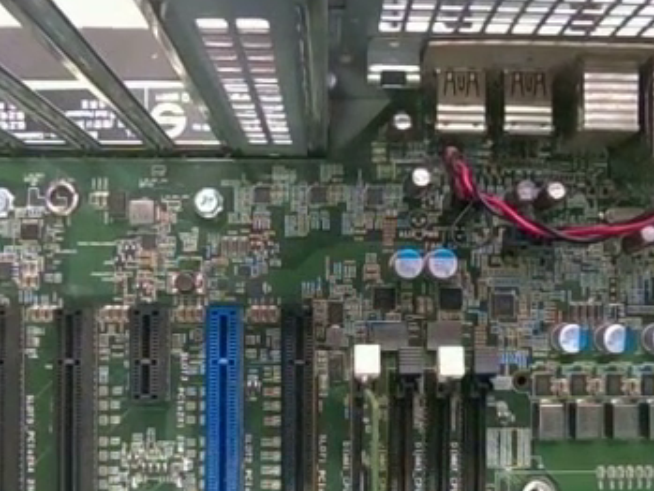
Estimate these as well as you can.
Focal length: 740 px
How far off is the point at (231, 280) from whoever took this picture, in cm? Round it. 21 cm
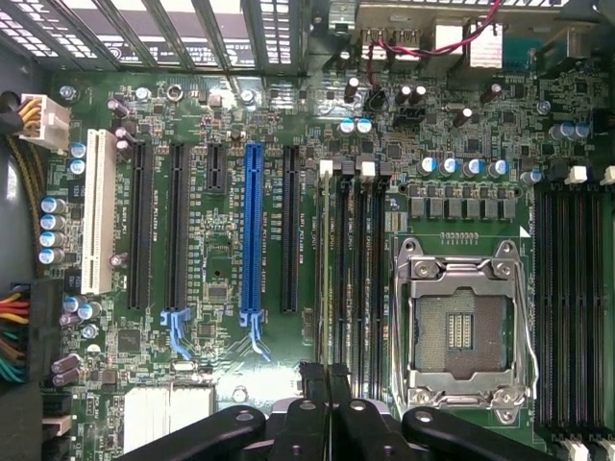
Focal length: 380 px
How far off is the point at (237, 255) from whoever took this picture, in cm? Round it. 21 cm
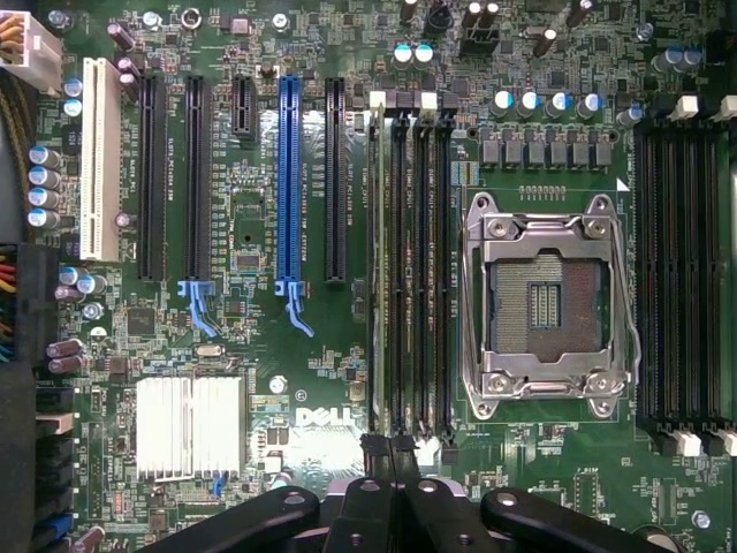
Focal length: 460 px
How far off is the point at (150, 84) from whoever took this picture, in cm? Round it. 20 cm
